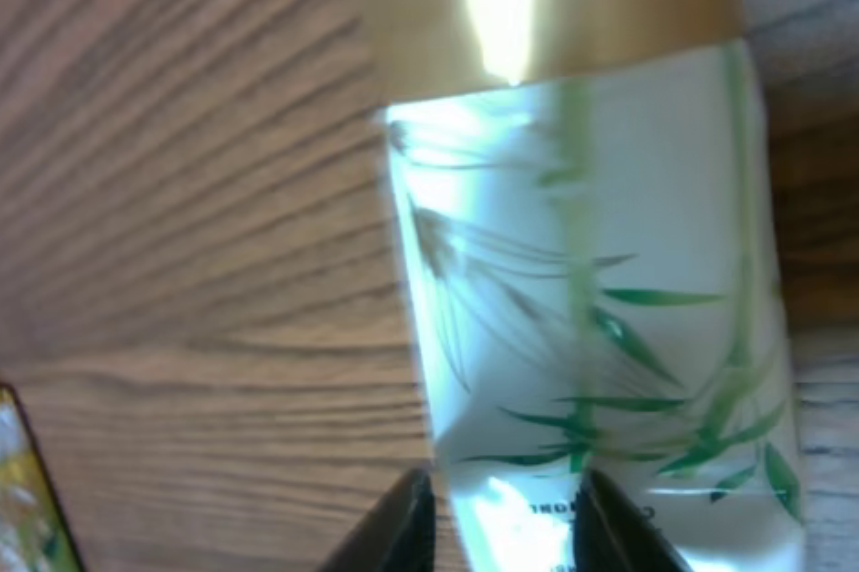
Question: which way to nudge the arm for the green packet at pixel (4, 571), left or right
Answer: Confirmed: left.

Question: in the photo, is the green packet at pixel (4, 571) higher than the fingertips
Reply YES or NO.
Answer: NO.

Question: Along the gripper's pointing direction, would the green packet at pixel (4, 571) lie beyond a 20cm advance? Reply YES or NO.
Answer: NO

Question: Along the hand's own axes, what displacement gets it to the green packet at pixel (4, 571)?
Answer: Move 18.2cm to the left, 11.2cm down and 7.7cm forward.

